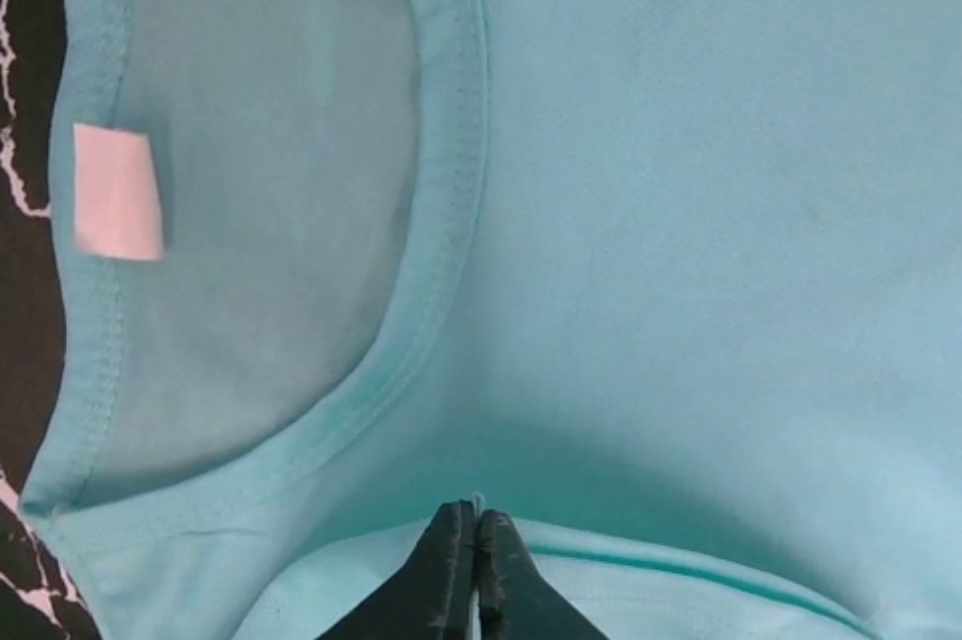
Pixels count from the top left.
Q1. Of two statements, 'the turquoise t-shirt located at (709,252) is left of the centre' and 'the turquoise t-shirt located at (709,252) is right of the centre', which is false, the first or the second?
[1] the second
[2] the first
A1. 2

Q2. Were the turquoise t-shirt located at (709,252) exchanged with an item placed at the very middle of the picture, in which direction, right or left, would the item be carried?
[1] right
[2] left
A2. 1

